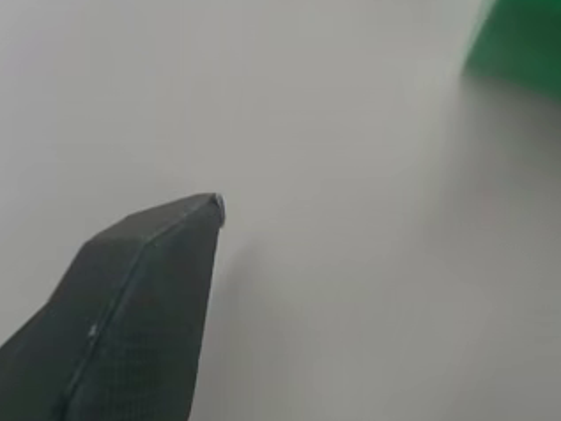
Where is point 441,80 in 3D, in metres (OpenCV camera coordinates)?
(0.031, -0.025, 0.129)

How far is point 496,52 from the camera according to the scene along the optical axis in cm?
11.6

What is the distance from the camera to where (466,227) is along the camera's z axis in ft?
0.405

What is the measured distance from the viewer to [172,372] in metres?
0.082

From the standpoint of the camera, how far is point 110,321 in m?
0.066

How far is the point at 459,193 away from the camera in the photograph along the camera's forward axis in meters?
0.125

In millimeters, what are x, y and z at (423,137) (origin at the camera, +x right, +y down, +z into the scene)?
(27, -14, 128)

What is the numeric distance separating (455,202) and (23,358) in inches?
3.22

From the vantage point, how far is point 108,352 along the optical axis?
0.214ft

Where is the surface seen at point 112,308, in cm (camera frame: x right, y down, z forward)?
(-1.5, 0.9, 6.7)

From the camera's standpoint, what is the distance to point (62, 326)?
67 millimetres

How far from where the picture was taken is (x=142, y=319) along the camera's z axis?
72mm

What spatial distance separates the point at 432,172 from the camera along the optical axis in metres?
0.126
